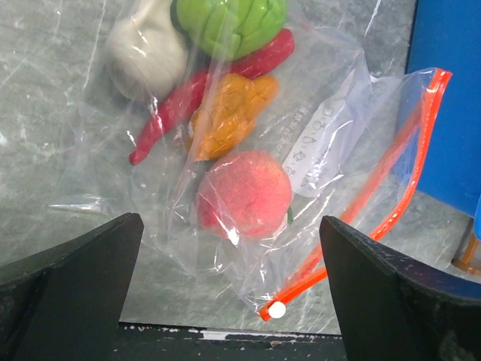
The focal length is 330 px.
**If the orange zip strip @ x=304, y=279 and the green ball traded places, would the green ball end up to the right or left of the orange zip strip?
[A] right [B] left**
A

**Seen from the camera, does reaching the orange zip strip from its right put the hand between the red chili @ x=182, y=102 and the orange zip strip?
[A] yes [B] no**
B

**Were the photo printed and hung upside down on a wall, which of the red chili @ x=182, y=102 or the green ball would be seen nearer the ceiling?
[A] the green ball [B] the red chili**
B

